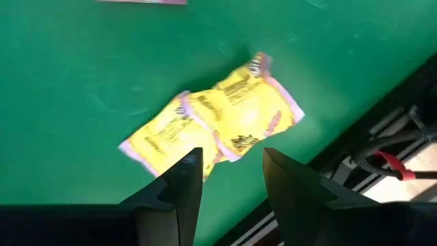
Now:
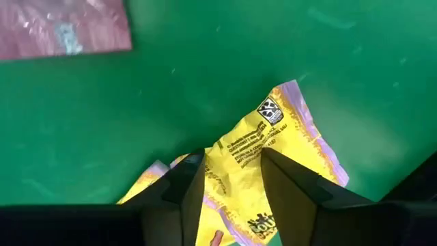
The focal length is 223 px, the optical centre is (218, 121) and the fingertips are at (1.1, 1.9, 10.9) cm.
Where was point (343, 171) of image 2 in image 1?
[299, 108]
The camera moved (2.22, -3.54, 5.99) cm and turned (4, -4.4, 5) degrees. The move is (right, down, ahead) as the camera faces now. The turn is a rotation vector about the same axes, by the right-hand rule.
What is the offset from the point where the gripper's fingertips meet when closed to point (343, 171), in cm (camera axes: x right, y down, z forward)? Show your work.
Same point in image 1: (299, 108)
Lens distortion: small
With the camera's turn undone = (299, 108) rotated by (-4, 4.4, -5) degrees = (318, 115)
Disparity in y = 115 − 171 = -56 px
Pixels from centre = 115 − 121 = -6 px
Depth = (focal length × move down − pixels from centre × move ahead) / disparity = (223 × (-3.54) − (-6) × 5.99) / (-56) = (-789.42 − (-35.94)) / (-56) = -753.48 / (-56) = 13.5 cm
Right of the camera = (x − centre x) × depth / focal length = (343 − 218) × 13.5 / 223 = 7.6 cm
Down from the camera = (y − centre y) × depth / focal length = (171 − 121) × 13.5 / 223 = 3.0 cm
From the fingertips = (right, down, depth) − fingertips = (7.6, 3.0, 13.5) − (1.1, 1.9, 10.9) = (6.5, 1.1, 2.6) cm
Would closing now pinch that exact spot? no
